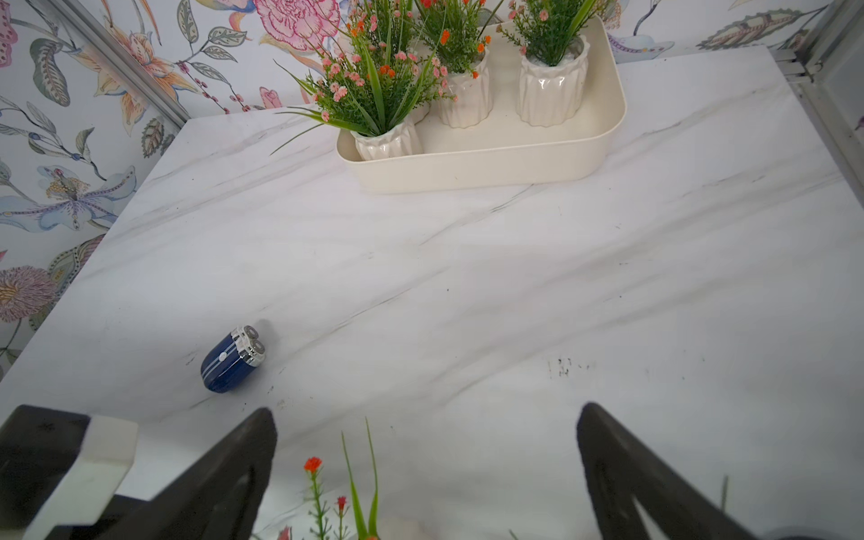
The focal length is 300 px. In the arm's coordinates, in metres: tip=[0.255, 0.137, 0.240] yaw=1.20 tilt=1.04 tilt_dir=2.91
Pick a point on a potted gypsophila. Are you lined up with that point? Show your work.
Potted gypsophila: pixel (553, 72)
Where the gripper would land if lowered straight down: (482, 453)
Error right in the image ~ 0.136 m
Error up in the image ~ 0.385 m
Image right, in the arm's axes = (cos(yaw), sin(yaw)) = (cos(1.20), sin(1.20)) = (0.362, 0.932)
Image up, in the arm's axes = (-sin(yaw), cos(yaw)) = (-0.932, 0.362)
Move = error right * image right + error up * image up = 0.136 * (0.362, 0.932) + 0.385 * (-0.932, 0.362) = (-0.310, 0.266) m
Target = tip + move = (0.255, 0.137) + (-0.310, 0.266) = (-0.055, 0.403) m
Length of the move = sqrt((-0.310)**2 + 0.266**2) = 0.408 m
Lined up (within 0.02 m)? 0.408 >= 0.02, so no
